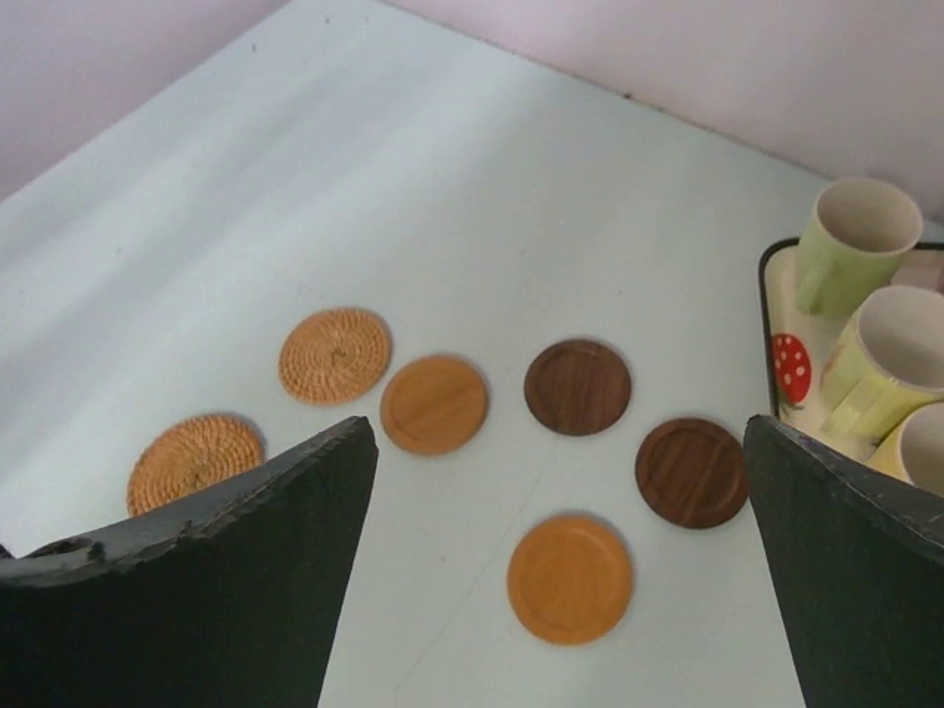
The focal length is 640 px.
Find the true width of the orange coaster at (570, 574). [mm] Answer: 90 millimeters
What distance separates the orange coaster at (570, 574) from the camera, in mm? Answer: 460 millimeters
